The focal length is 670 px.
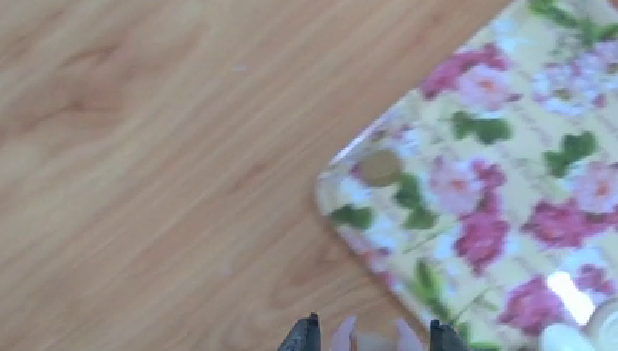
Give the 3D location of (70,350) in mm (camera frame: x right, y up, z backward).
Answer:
(-134, -100, -386)

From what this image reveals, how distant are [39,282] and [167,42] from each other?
0.164 m

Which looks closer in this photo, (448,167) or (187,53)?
(448,167)

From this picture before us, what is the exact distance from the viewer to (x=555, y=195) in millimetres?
376

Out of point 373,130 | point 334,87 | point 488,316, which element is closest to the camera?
point 488,316

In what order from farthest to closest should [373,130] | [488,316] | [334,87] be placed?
[334,87]
[373,130]
[488,316]

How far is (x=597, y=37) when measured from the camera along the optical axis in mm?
407

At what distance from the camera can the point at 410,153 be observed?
39.6cm

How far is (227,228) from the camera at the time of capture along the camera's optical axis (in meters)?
0.398

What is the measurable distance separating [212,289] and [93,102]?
14.0 centimetres

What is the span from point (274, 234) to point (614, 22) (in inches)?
9.50

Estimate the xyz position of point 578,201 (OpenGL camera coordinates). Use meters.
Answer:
(0.156, -0.015, -0.374)

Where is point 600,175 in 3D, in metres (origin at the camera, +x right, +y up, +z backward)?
(0.170, 0.001, -0.378)

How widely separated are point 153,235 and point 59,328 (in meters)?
0.074

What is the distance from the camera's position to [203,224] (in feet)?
1.314

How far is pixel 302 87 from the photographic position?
1.381ft

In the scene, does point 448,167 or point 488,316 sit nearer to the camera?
point 488,316

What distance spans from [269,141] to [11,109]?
0.527 ft

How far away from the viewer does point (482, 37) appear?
40.3 cm

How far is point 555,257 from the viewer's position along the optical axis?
0.365 meters

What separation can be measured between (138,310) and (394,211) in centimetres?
15.8

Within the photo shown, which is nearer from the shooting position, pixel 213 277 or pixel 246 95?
pixel 213 277

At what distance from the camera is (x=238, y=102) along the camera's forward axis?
1.386 ft
